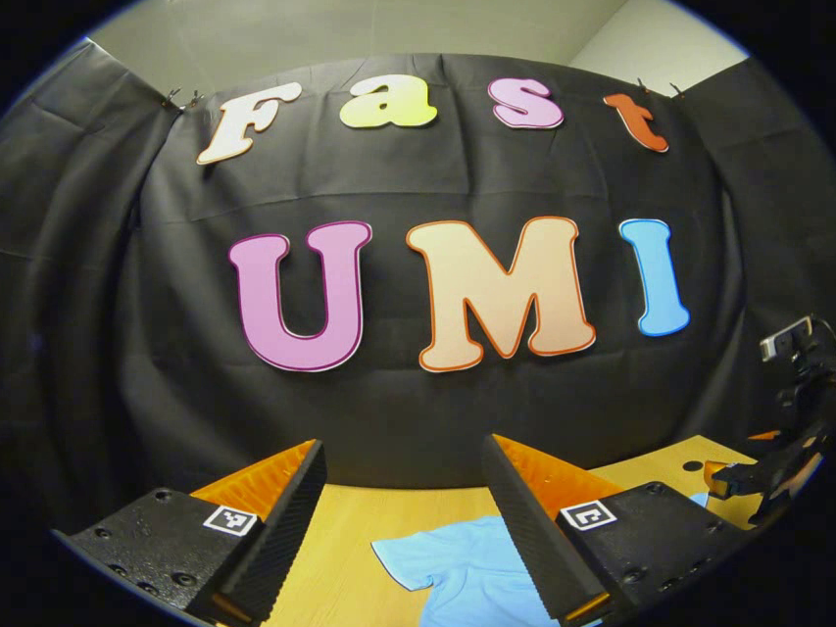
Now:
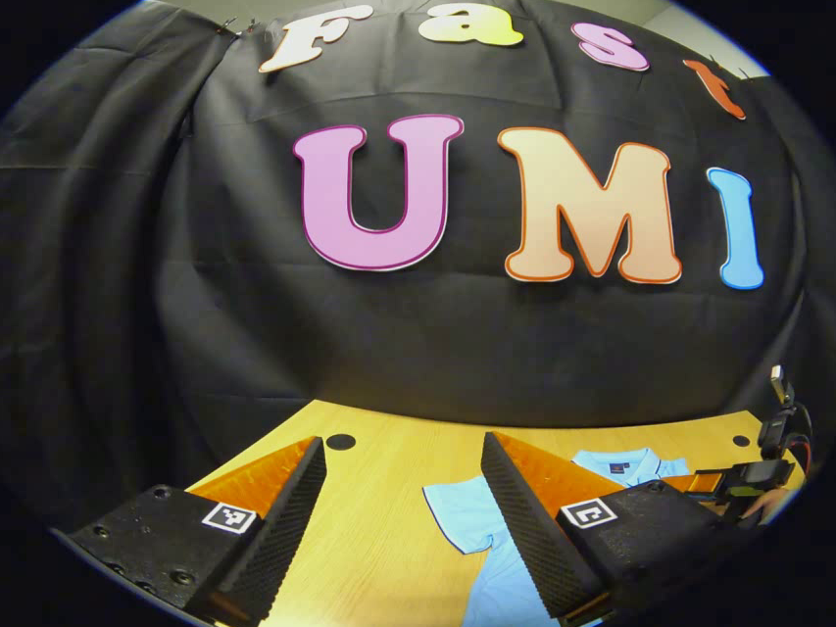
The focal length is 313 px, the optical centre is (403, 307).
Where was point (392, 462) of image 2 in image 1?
[345, 524]
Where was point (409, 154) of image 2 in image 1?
[325, 264]
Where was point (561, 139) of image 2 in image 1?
[466, 229]
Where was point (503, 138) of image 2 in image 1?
[411, 238]
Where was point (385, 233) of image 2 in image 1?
[312, 339]
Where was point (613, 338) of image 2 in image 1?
[532, 407]
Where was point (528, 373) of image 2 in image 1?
[457, 446]
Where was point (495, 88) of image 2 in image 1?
[406, 180]
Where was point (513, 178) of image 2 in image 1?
[421, 278]
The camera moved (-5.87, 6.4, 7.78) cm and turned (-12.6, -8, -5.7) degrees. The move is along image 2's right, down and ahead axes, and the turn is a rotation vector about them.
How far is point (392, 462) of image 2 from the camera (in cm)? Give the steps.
Match in image 1: (345, 524)
Lens distortion: too large to triangulate
Depth: about 43.6 cm
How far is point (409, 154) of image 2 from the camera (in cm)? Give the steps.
Match in image 1: (325, 264)
Lens distortion: too large to triangulate
Depth: about 47.6 cm
